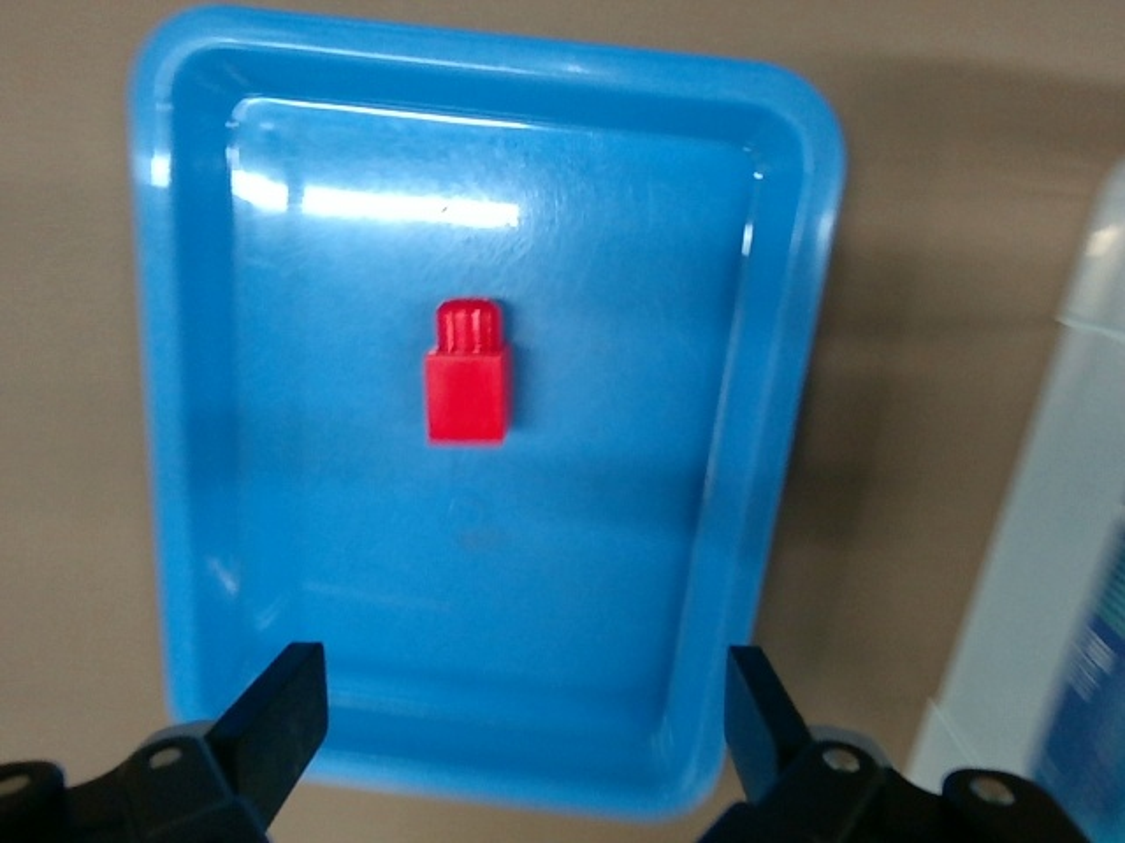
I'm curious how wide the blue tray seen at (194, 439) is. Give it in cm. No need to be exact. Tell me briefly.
The physical width of the blue tray seen at (194, 439) comes out to 26 centimetres.
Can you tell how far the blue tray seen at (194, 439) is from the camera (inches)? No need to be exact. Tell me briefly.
From the viewpoint of this photo, the blue tray seen at (194, 439) is 11 inches away.
